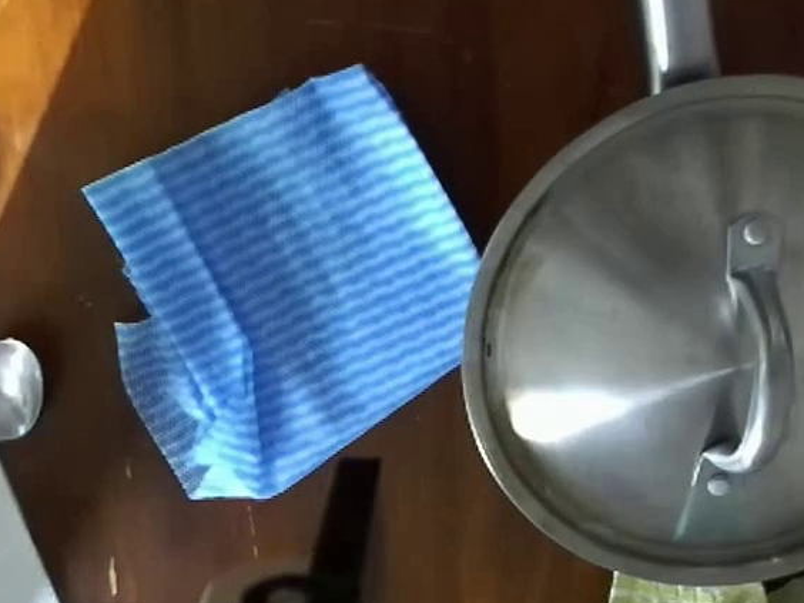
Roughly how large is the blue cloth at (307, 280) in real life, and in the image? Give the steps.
Physical span ≈ 16.0 cm
Edge pixels: (122, 369), (455, 210)
Span in pixels = sqrt((455 - 122)^2 + (369 - 210)^2) = 369 px
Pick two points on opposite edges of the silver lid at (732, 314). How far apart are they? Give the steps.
Physical span ≈ 18.7 cm
Edge pixels: (732, 77), (732, 580)
Span in pixels = 580 - 77 = 503 px
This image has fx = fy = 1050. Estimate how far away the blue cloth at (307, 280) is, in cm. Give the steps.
Depth = focal length * physical span / span in pixels = 1050 * 16.0 / 369 = 45.5 cm
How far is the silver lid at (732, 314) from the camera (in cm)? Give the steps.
Depth = focal length * physical span / span in pixels = 1050 * 18.7 / 503 = 39.0 cm
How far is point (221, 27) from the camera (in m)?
0.413
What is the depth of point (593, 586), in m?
0.507
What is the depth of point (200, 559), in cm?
49.3
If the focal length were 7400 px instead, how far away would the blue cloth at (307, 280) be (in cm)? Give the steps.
Depth = focal length * physical span / span in pixels = 7400 * 16.0 / 369 = 320.9 cm
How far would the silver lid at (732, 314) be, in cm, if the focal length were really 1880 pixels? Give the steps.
Depth = focal length * physical span / span in pixels = 1880 * 18.7 / 503 = 69.9 cm
